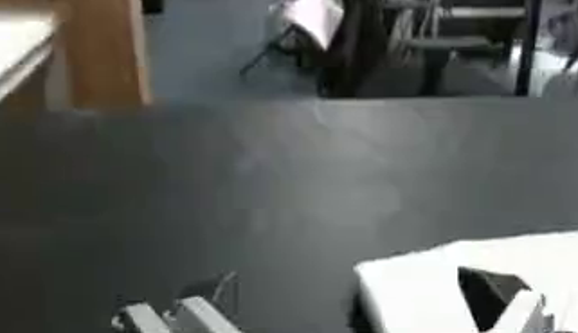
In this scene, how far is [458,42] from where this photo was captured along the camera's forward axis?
148.0 centimetres

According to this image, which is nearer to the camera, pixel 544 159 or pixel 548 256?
pixel 548 256

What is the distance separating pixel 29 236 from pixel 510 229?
0.287 m

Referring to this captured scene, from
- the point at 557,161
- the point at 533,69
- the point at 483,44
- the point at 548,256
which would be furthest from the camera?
the point at 533,69

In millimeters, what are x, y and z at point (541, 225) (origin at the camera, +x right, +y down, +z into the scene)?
(157, 37, 360)

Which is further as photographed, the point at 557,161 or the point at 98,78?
the point at 98,78

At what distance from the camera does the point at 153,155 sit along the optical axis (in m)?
0.459

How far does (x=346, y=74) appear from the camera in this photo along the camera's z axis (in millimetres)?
1677

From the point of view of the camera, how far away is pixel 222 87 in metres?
3.329

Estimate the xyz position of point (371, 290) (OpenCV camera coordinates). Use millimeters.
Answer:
(40, 58, 281)

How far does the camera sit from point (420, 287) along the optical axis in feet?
0.914

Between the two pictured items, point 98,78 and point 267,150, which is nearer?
point 267,150

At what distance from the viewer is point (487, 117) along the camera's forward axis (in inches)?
20.67

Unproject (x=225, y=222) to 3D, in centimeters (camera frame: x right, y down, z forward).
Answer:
(-3.8, 3.4, 37.0)

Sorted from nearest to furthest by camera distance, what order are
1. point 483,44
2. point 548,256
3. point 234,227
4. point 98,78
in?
point 548,256, point 234,227, point 98,78, point 483,44

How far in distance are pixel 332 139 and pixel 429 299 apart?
0.757ft

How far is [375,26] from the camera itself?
5.116ft

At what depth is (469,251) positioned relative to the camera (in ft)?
0.975

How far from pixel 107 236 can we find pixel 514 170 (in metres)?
0.285

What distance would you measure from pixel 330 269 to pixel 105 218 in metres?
0.147

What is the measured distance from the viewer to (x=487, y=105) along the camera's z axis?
0.559 m

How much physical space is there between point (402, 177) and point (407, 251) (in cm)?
9.5

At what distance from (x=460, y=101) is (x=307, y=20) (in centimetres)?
302.9
